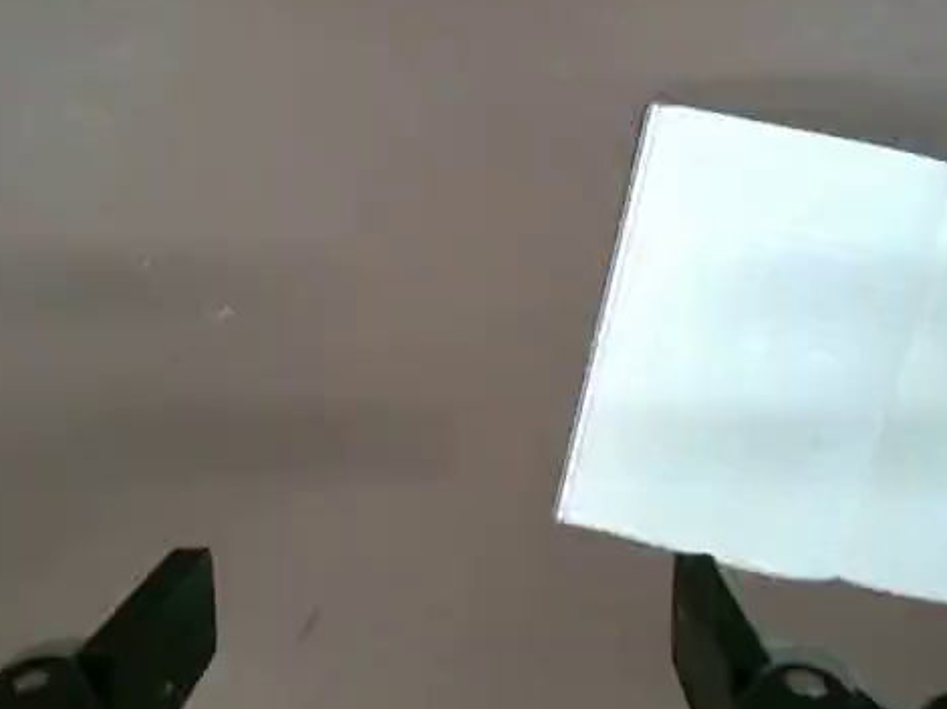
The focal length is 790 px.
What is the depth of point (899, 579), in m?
0.40
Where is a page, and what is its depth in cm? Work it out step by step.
Position in the image: (764, 289)
Edges: (604, 308), (894, 376)
Size in the image = √((894 − 604)² + (376 − 308)²) = 298 px
Real size ≈ 14.4 cm
Distance = focal length × real size ÷ size in the image = 790 × 14.4 ÷ 298 = 38.2 cm
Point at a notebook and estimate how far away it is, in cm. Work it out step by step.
Position in the image: (859, 377)
Edges: (833, 576), (922, 157)
Size in the image = √((922 − 833)² + (576 − 157)²) = 428 px
Real size ≈ 21.1 cm
Distance = focal length × real size ÷ size in the image = 790 × 21.1 ÷ 428 = 38.9 cm
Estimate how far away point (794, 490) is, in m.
0.39
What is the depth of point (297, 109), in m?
0.37
